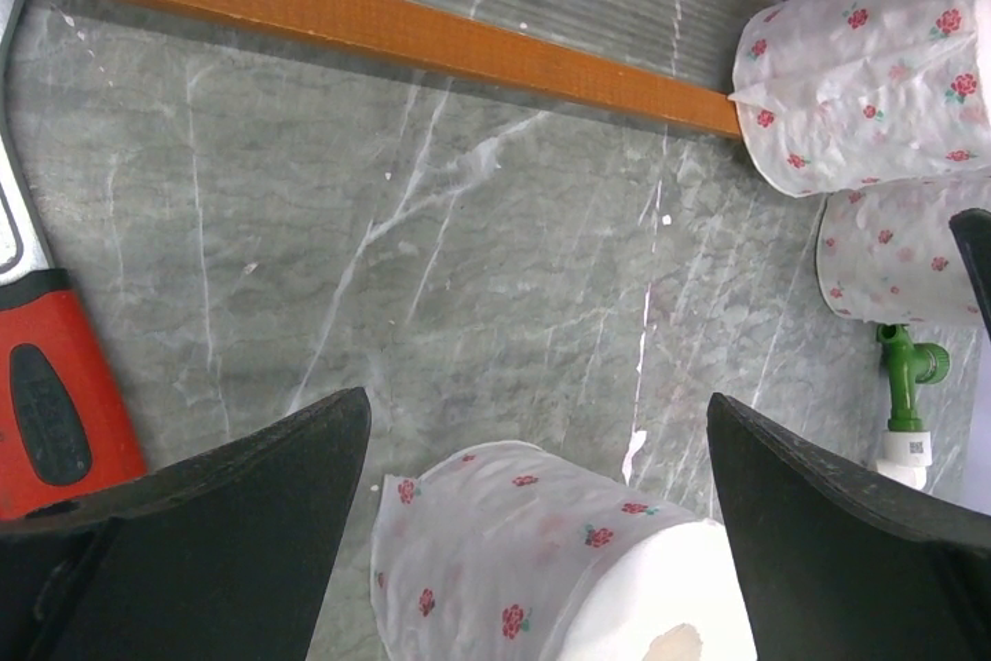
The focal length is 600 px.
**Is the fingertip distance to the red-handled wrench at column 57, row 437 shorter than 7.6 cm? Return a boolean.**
false

